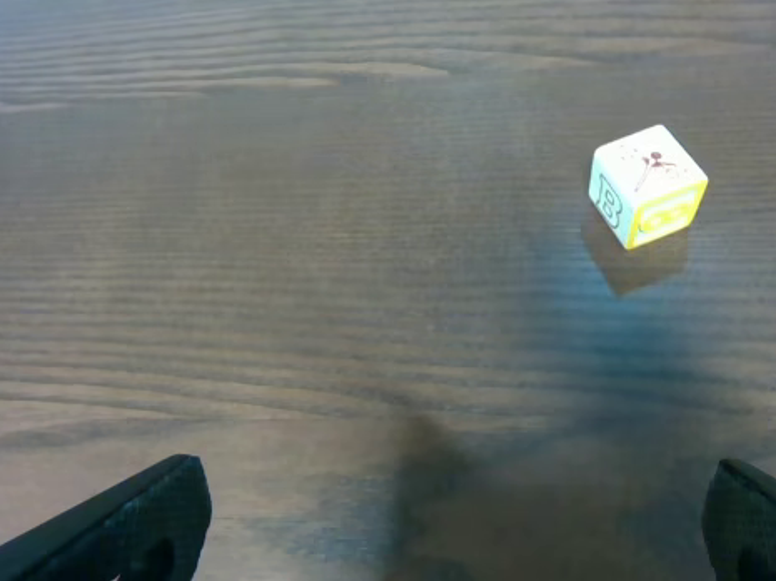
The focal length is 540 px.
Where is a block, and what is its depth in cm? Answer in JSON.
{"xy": [650, 179], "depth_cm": 19.5}
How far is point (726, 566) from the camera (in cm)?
8.8
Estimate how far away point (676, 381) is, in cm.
18.8
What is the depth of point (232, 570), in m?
0.176
